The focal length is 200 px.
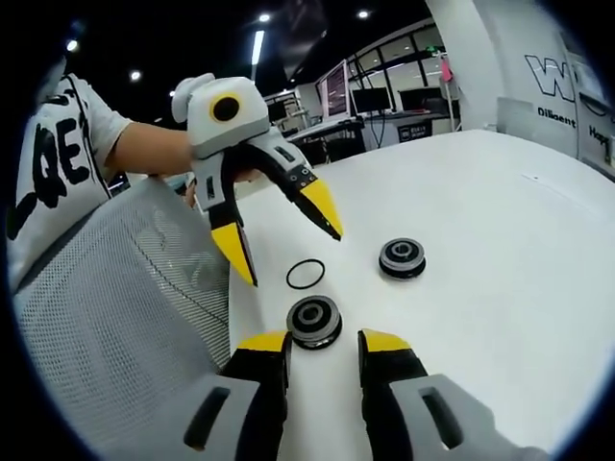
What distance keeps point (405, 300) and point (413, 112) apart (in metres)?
2.426

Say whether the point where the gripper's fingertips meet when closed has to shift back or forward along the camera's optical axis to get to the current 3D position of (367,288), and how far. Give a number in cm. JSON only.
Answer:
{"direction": "forward", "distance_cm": 4.9}

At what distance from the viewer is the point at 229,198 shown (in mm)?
155

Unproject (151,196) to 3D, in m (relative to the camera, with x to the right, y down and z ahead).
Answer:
(-0.244, -0.059, 0.223)

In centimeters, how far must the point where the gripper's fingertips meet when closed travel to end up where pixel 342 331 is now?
2.9

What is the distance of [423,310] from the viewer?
13.6cm

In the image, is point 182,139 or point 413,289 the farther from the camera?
point 182,139

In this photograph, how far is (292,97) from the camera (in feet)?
14.304

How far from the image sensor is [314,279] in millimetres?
205

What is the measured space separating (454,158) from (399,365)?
0.505 meters

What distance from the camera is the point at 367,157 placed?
1.828 feet

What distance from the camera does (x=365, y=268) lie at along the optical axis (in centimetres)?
19.7

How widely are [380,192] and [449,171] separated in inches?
6.68

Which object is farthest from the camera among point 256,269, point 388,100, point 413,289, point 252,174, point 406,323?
point 388,100

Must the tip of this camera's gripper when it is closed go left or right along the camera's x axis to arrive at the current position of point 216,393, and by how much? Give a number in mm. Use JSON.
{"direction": "left", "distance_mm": 39}

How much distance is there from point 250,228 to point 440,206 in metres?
0.318

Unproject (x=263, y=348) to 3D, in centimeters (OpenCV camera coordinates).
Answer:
(-2.4, 5.2, 8.2)

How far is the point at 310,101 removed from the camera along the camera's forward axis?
14.758 ft

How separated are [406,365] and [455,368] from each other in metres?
0.072

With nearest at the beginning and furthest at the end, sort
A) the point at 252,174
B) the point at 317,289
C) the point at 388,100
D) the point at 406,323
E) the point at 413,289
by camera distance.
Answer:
the point at 406,323
the point at 413,289
the point at 317,289
the point at 252,174
the point at 388,100

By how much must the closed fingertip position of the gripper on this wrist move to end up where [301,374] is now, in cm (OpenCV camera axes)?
(-1.5, 3.8, -0.3)

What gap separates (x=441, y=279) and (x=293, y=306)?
13.1 cm

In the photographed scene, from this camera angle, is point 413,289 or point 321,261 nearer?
point 413,289

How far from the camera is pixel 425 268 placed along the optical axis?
171mm

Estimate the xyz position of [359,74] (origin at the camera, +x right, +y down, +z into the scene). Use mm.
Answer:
(888, -3341, 3146)

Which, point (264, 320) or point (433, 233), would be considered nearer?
point (264, 320)

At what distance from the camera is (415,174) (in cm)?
36.1
